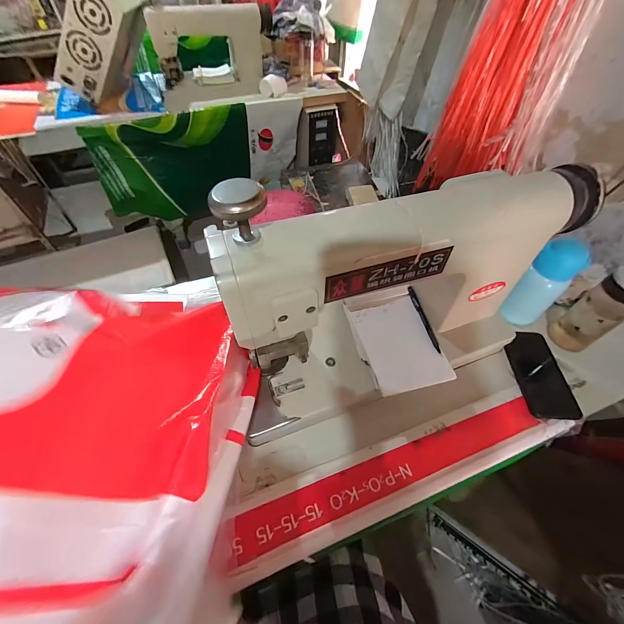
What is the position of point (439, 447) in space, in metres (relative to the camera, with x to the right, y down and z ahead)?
(0.198, 0.210, 0.465)

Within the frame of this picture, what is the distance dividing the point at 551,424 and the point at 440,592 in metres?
0.711

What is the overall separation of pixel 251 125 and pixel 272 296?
4.451 ft

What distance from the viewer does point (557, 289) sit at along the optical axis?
52.7 cm

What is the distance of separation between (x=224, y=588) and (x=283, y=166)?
1772mm

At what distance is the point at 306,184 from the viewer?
4.720 ft

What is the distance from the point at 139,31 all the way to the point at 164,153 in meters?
0.449

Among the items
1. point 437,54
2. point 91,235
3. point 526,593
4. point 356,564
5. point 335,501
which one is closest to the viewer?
point 335,501

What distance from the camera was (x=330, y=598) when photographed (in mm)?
428

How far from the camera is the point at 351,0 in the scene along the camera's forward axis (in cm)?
142.3

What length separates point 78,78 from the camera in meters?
1.093

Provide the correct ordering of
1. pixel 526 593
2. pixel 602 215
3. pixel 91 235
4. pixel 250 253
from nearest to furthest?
pixel 250 253 → pixel 526 593 → pixel 602 215 → pixel 91 235

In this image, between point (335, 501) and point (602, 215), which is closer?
point (335, 501)

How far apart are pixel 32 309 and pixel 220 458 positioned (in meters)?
0.436

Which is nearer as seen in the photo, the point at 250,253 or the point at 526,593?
the point at 250,253

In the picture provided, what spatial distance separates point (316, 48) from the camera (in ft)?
4.444

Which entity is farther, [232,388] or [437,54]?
[437,54]

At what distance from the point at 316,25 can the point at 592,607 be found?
6.547 feet

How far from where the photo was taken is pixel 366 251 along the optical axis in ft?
1.058

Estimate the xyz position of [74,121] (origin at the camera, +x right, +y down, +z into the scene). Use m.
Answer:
(-0.886, -0.711, 1.121)

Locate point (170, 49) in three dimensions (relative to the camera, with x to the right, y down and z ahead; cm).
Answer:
(-57.1, -105.4, 120.7)

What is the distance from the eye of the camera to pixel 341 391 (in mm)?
462

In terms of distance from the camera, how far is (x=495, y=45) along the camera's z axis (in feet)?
2.285
